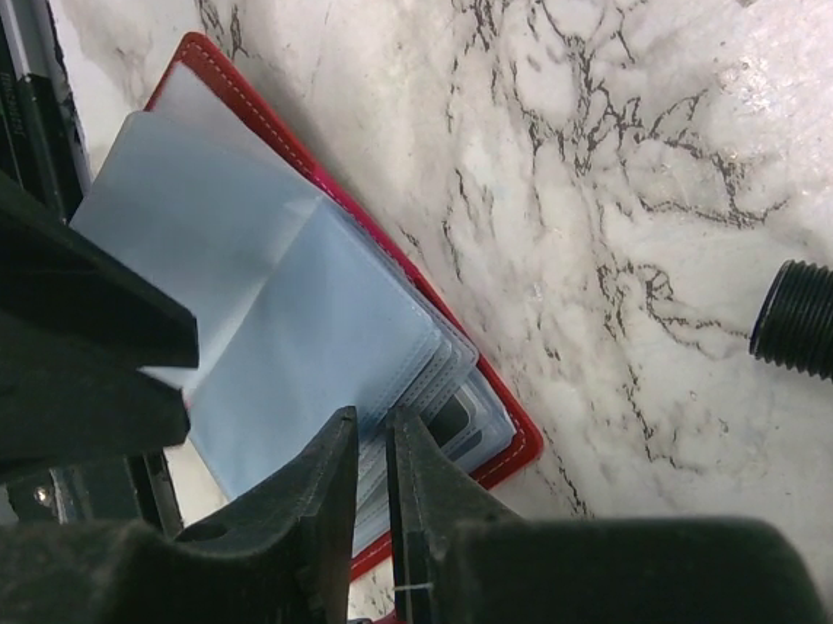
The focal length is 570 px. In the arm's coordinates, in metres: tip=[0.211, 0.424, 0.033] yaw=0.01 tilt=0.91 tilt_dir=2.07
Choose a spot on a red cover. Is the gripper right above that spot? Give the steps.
Red cover: pixel (198, 54)
Where the gripper would land: (378, 420)
Gap right in the picture ≈ -0.063 m
Gap up in the picture ≈ 0.107 m
Picture right, in the arm's axes = (cos(yaw), sin(yaw)) = (cos(0.01), sin(0.01)) = (1.000, 0.010)
Picture up, in the arm's axes = (-sin(yaw), cos(yaw)) = (-0.010, 1.000)
Move = gap right × picture right + gap up × picture up = -0.063 × (1.000, 0.010) + 0.107 × (-0.010, 1.000) = (-0.064, 0.106) m
Target = tip + move = (0.211, 0.424) + (-0.064, 0.106) = (0.147, 0.530) m
Distance to move = √((-0.064)² + 0.106²) = 0.124 m
Lined up (within 0.02 m)? 0.124 ≥ 0.02, so no
